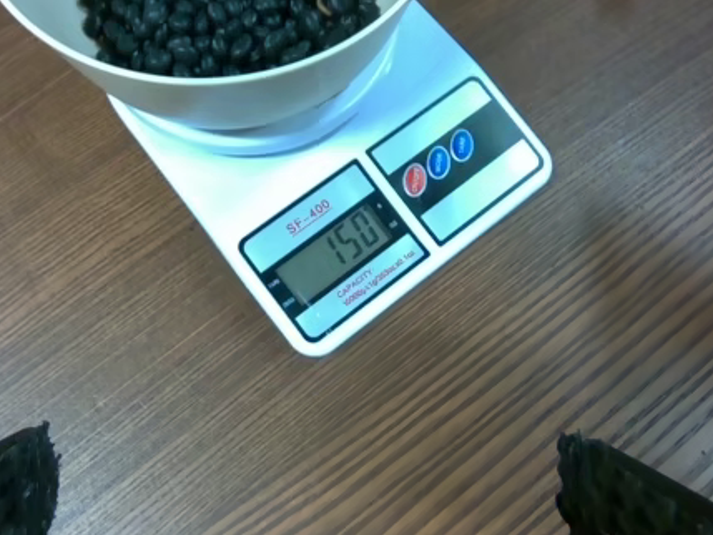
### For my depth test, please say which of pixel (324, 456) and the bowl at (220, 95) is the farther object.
Pixel (324, 456)

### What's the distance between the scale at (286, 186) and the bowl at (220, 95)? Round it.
Around 7 cm

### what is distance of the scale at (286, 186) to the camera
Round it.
Around 24 cm

